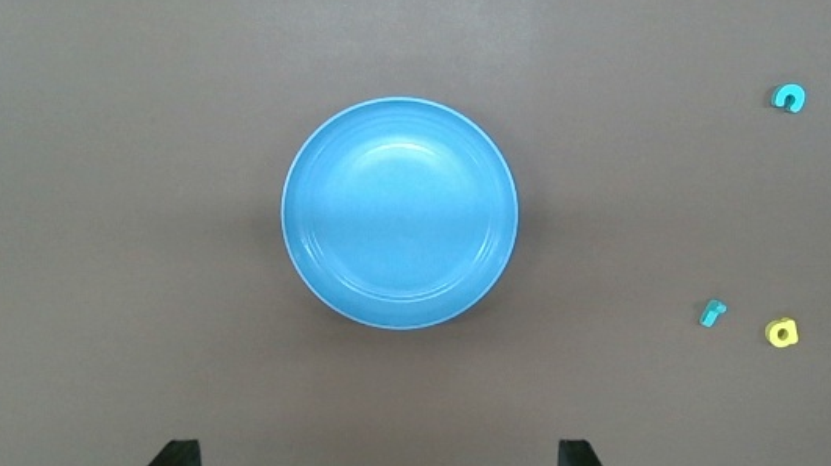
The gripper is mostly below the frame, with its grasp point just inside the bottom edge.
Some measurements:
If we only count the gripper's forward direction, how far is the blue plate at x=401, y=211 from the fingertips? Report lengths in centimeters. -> The blue plate at x=401, y=211 is 36.5 cm ahead.
